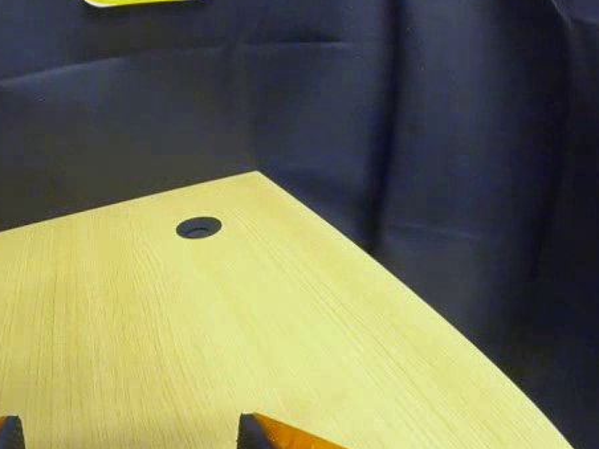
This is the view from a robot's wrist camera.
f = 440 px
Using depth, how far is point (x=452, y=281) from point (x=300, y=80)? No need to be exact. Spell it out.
thirty-eight centimetres
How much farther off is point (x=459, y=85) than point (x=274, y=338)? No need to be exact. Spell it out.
nineteen centimetres
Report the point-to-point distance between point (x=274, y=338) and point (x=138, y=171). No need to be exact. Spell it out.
thirty-five centimetres
